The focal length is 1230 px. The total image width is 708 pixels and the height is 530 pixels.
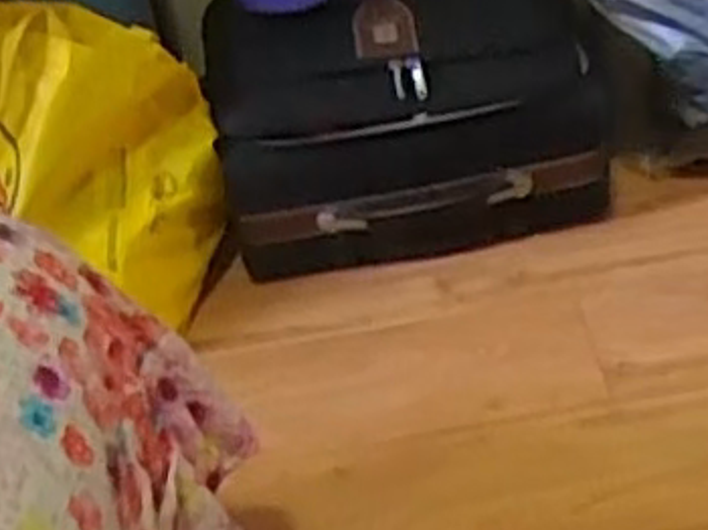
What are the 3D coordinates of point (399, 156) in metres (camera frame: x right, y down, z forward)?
(0.050, -0.119, 1.352)

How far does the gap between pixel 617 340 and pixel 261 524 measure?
1.383 feet

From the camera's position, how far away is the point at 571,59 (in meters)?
1.394

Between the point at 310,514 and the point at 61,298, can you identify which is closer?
the point at 61,298

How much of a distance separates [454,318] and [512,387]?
5.28 inches

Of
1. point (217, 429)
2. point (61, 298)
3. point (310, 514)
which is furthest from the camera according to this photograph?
point (310, 514)

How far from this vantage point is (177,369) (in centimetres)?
91.1

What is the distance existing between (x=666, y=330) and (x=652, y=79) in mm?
326

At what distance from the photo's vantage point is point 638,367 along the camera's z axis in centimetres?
125.4

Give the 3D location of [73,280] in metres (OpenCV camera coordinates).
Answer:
(-0.180, 0.010, 0.797)

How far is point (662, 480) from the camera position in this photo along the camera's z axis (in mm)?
1134

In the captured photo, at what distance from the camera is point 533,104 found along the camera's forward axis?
137.2 centimetres

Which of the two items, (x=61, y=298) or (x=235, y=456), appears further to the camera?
(x=235, y=456)

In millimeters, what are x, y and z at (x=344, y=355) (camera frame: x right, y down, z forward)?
(-10, 97, 1328)

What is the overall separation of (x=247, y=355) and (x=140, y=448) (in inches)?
21.95

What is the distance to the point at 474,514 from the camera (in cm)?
112.9

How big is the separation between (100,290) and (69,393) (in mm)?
127

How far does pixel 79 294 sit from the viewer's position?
2.587 ft

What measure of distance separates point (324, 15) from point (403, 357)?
407 mm

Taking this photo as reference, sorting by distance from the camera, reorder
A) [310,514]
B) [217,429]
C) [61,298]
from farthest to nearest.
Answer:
[310,514] > [217,429] > [61,298]

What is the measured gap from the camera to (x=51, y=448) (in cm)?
66.7

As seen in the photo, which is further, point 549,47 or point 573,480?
point 549,47

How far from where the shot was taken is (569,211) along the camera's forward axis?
4.670 ft
